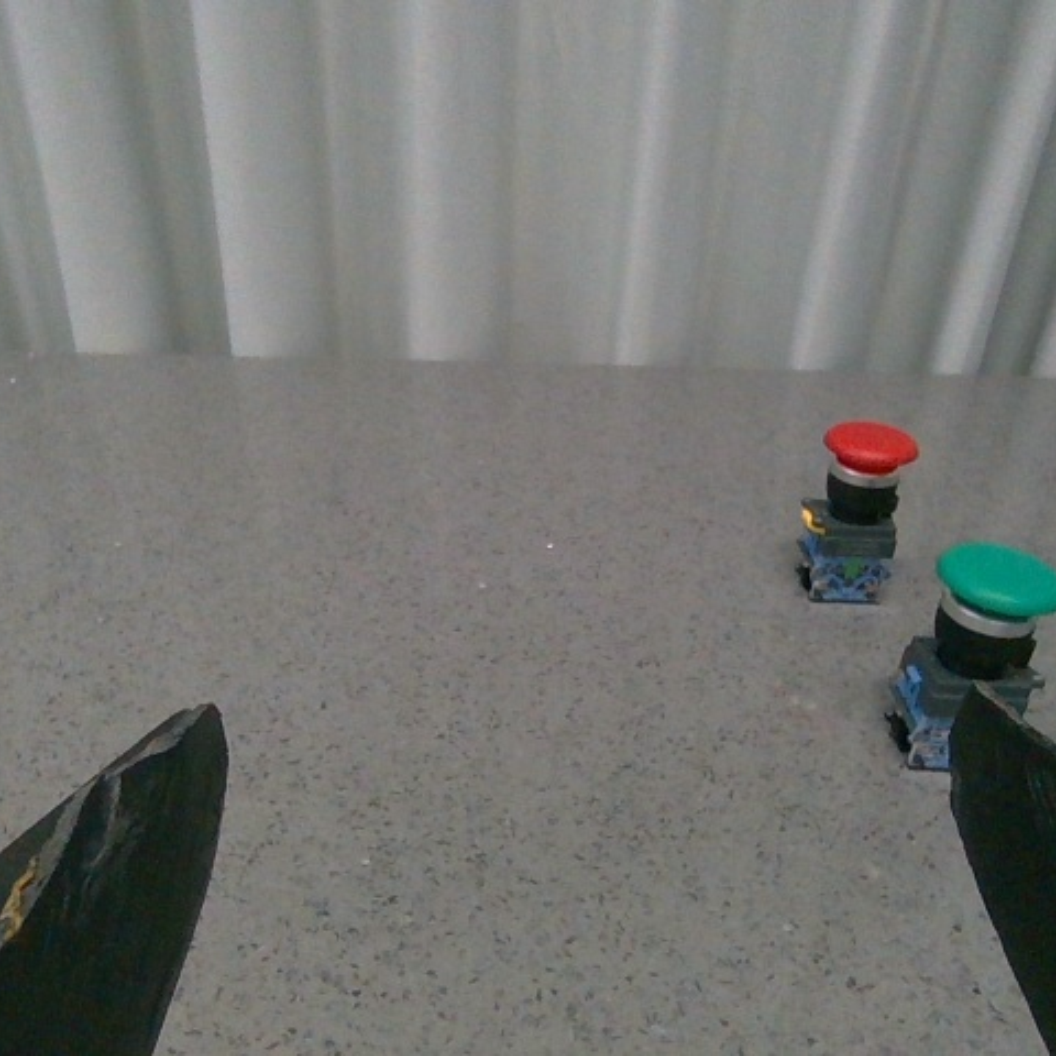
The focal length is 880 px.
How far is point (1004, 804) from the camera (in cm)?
8.9
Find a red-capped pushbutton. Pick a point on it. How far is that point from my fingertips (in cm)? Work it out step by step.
Where the fingertips would meet: at (569, 726), depth ≈ 10.2 cm
Red-capped pushbutton: at (872, 449), depth ≈ 36.5 cm
Ahead = object depth - fingertip depth = 36.5 - 10.2 = 26.3 cm
Right of the fingertips ≈ 15.0 cm
Down from the fingertips ≈ -5.9 cm
Straight-line distance = √(ahead² + right² + down²) = √(26.3² + 15.0² + (-5.9)²) = 30.8 cm
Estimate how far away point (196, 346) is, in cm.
73.6
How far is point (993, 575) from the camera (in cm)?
28.1
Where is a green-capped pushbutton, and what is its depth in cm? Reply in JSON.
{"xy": [999, 581], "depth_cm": 27.7}
